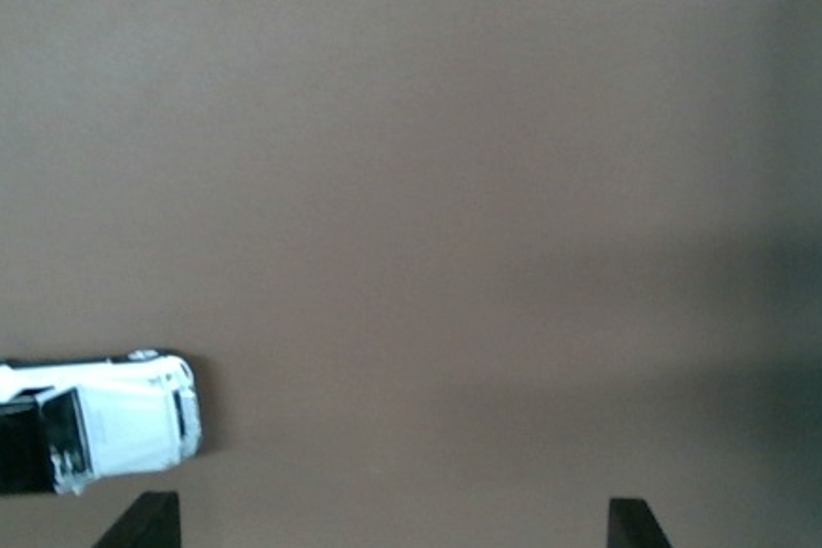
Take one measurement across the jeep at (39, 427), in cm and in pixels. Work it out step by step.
True size ≈ 5.8 cm
Edges: (36, 364), (44, 494)
Size in the image = √((44 − 36)² + (494 − 364)²) = 130 px
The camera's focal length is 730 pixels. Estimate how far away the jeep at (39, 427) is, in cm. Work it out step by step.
Depth = focal length × true size / size in the image = 730 × 5.8 / 130 = 32.6 cm
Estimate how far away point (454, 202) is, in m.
0.325
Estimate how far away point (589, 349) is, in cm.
33.3
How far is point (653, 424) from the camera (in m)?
0.338
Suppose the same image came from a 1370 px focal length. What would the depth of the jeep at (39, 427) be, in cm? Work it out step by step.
Depth = focal length × true size / size in the image = 1370 × 5.8 / 130 = 61.1 cm
